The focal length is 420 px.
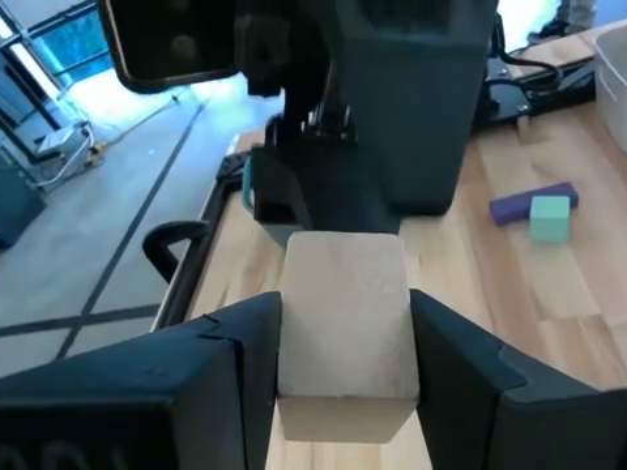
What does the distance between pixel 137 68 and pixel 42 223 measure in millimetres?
3414

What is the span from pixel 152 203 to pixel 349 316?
2.719m

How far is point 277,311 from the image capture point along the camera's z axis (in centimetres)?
9.7

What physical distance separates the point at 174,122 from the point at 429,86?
3.746 metres

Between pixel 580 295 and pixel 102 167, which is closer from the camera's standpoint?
pixel 580 295

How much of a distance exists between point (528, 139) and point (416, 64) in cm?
48.5

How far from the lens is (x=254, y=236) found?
1.816 feet

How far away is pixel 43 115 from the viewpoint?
3.782 m

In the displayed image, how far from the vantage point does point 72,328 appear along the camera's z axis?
197.0 centimetres

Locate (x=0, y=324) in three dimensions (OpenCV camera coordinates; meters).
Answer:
(-1.696, 0.485, 2.210)

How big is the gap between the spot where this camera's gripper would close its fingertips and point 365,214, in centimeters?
3.9

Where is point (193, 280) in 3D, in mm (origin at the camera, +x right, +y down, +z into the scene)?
(-150, 56, 524)

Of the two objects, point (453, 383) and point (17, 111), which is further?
point (17, 111)

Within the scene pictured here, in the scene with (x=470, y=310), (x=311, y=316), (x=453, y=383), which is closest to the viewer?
(x=453, y=383)

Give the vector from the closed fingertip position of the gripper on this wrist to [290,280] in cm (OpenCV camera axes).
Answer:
(-1.2, -0.9, -0.7)

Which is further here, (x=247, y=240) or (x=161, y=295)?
(x=161, y=295)

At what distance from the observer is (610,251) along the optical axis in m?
0.367

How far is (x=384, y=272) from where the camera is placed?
10.3 centimetres

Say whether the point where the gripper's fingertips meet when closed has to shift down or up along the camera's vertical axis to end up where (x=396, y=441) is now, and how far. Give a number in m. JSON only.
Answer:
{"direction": "down", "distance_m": 0.133}

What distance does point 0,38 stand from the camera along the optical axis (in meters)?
3.448

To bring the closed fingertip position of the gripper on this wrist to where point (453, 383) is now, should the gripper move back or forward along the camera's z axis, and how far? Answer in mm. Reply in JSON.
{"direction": "back", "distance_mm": 36}

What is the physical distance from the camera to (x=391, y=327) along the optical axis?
0.094 m

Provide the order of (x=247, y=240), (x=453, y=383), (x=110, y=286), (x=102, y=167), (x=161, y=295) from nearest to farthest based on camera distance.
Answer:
(x=453, y=383)
(x=247, y=240)
(x=161, y=295)
(x=110, y=286)
(x=102, y=167)

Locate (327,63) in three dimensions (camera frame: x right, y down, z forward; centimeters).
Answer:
(0.5, -6.1, 15.0)

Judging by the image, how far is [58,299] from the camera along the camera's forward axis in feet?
7.198

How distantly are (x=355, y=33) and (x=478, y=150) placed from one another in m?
0.480

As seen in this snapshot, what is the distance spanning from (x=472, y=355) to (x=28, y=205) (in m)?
3.675
